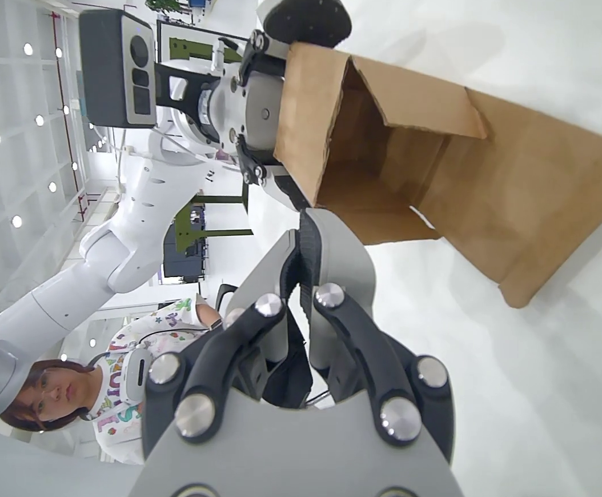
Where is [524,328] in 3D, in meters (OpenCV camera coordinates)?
(0.112, 0.041, 0.130)

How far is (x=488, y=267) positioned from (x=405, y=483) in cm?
12.9

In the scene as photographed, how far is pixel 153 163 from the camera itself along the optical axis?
1.043ft

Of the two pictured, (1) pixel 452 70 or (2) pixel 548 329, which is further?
(1) pixel 452 70

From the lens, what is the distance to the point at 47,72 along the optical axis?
13.619 feet

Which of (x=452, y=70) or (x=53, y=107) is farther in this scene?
(x=53, y=107)

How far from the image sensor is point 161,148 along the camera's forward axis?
310mm

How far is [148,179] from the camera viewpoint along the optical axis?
33.3cm

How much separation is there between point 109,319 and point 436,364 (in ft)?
18.595

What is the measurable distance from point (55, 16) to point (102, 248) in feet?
20.968

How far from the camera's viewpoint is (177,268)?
385.2 cm

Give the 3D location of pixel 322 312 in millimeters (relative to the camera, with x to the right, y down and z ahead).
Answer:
(6, 18, 80)

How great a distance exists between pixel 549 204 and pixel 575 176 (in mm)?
15

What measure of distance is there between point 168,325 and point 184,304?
8.0cm

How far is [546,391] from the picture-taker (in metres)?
0.122

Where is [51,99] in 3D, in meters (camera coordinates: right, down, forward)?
(-4.423, -2.589, 4.365)

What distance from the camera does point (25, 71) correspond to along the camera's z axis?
3.731m

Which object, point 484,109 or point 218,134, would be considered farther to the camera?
point 218,134

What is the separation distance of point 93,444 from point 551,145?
5.949 m

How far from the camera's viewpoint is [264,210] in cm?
55.1

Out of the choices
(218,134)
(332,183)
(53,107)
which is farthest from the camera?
(53,107)

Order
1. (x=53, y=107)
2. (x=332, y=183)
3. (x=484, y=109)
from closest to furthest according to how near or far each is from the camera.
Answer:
(x=484, y=109)
(x=332, y=183)
(x=53, y=107)

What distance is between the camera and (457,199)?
157 mm
